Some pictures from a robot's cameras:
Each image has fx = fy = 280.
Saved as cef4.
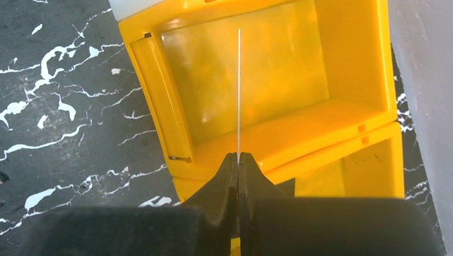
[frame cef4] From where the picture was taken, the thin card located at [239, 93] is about 0.251m away.
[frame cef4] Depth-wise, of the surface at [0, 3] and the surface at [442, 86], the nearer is the surface at [0, 3].
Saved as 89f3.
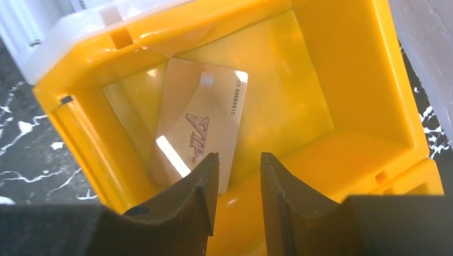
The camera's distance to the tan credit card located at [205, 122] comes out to 0.193m.
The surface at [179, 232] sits 0.069m from the camera.
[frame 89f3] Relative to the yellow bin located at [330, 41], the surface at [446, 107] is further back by 0.061m.
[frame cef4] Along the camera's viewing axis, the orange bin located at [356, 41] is 0.214m out.
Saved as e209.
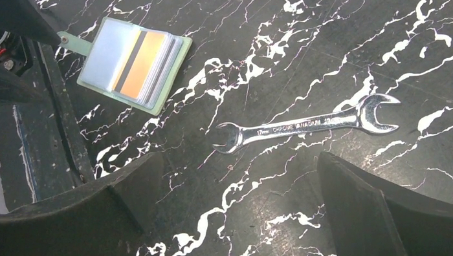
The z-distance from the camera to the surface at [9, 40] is 0.499m.
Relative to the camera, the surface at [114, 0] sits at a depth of 0.427m.
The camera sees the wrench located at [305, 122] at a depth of 0.272m.
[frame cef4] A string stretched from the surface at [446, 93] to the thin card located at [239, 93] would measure 0.206m.
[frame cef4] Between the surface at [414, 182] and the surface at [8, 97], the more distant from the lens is the surface at [414, 182].
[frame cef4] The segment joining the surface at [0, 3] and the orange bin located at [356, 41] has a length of 0.262m.
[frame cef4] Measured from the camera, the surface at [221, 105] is 0.253m away.
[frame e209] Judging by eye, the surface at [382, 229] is 0.078m from the camera.
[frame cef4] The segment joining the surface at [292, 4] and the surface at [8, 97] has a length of 0.240m.
